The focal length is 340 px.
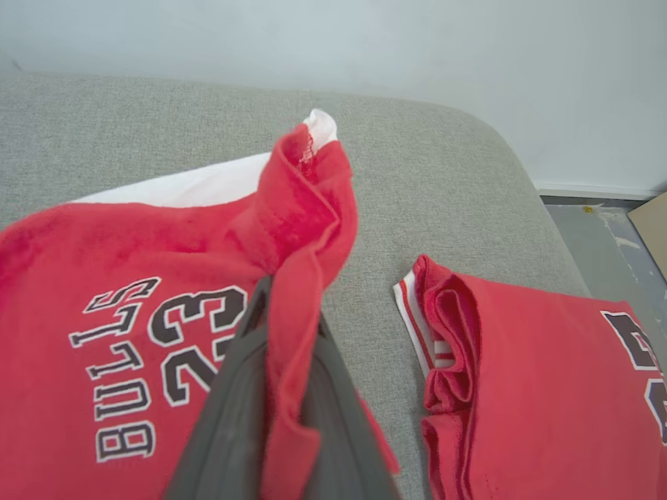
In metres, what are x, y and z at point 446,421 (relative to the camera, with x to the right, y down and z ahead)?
(0.057, 0.086, 0.170)

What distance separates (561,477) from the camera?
173 mm

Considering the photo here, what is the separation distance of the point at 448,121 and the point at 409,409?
0.288 metres

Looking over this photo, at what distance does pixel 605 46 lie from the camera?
0.510 m

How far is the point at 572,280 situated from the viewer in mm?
299

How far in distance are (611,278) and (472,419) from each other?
0.921m

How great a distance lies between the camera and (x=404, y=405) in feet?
0.621

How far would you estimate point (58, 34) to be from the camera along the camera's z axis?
1.117 feet

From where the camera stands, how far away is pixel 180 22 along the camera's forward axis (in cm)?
36.6

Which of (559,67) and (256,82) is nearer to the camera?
(256,82)

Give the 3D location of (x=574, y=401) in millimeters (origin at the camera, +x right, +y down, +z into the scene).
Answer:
(137, 86, 198)

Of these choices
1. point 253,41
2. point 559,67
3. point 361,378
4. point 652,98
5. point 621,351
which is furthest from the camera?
point 652,98

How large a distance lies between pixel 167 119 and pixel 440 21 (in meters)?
0.358

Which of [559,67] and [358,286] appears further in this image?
[559,67]

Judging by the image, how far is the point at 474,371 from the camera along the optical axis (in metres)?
0.177

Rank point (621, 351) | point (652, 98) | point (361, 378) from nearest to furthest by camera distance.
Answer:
point (361, 378), point (621, 351), point (652, 98)

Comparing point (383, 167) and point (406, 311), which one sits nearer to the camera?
point (406, 311)

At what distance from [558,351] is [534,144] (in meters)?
0.569

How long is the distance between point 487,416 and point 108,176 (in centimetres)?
25.5

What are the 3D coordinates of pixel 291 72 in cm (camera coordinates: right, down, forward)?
(-5.4, -22.5, 44.4)

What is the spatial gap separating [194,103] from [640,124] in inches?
30.87

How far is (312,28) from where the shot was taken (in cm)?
40.6

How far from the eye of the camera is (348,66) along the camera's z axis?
45.4cm
